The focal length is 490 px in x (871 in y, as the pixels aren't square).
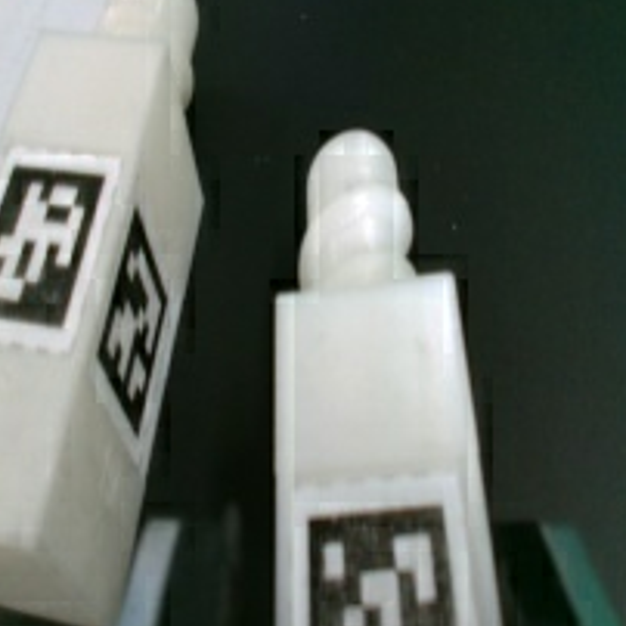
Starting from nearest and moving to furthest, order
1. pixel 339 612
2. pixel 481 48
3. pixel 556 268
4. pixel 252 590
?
pixel 339 612
pixel 252 590
pixel 556 268
pixel 481 48

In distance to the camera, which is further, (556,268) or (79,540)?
(556,268)

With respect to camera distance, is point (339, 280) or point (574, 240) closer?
point (339, 280)

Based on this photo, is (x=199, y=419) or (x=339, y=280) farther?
(x=199, y=419)

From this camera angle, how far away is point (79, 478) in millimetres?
79

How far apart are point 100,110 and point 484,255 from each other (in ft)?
0.29

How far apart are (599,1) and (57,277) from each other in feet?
0.50

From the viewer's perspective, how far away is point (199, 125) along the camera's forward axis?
0.451 ft

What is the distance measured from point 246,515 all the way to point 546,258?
78 millimetres

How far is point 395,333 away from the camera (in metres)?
0.08

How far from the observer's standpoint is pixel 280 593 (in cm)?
6.7

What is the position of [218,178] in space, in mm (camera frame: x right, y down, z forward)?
(-25, -20, 131)

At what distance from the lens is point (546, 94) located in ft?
0.44

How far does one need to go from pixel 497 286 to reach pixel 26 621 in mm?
107

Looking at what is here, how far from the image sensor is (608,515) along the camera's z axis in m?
0.10

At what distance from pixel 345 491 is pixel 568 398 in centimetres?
6.2

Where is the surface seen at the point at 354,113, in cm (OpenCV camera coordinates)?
(1.2, -3.1, 13.6)

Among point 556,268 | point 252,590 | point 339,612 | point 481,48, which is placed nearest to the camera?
point 339,612

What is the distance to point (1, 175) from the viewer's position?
93 mm

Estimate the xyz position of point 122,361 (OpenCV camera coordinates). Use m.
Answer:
(-0.035, 0.005, 0.090)

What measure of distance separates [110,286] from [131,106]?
0.91 inches

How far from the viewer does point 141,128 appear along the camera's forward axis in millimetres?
95

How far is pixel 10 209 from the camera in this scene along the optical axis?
0.294ft
